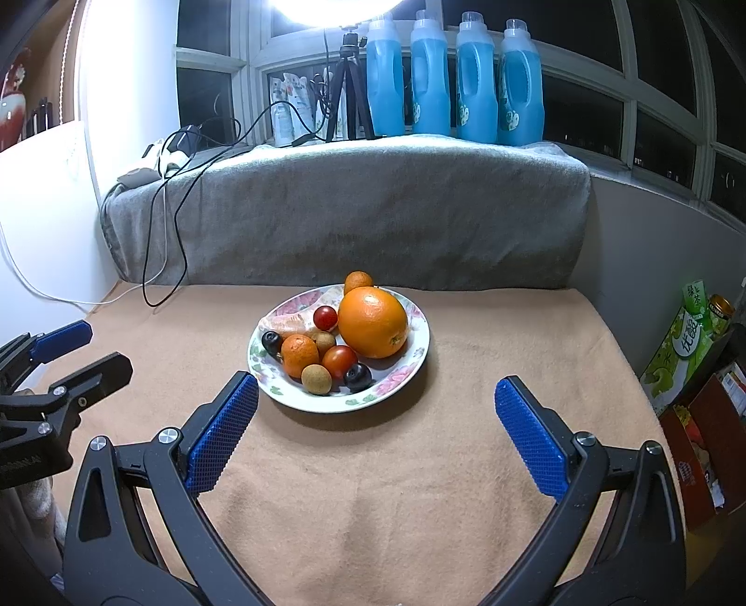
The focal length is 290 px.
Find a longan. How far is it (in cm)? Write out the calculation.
Pixel: (316, 379)
Edges: (300, 380), (332, 380)
Size in the image = 332 - 300 = 32 px
Physical size: about 2.7 cm
Distance from the camera = focal length * physical size / size in the image = 290 * 2.7 / 32 = 24.5 cm
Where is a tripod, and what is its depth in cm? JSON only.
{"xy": [348, 89], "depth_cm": 38.3}
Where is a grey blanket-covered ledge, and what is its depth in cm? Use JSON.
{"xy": [355, 210], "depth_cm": 33.2}
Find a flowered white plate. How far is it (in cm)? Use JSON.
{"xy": [415, 354], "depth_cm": 24.8}
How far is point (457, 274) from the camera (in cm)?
36.4
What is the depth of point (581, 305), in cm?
30.6
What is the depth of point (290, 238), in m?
0.362
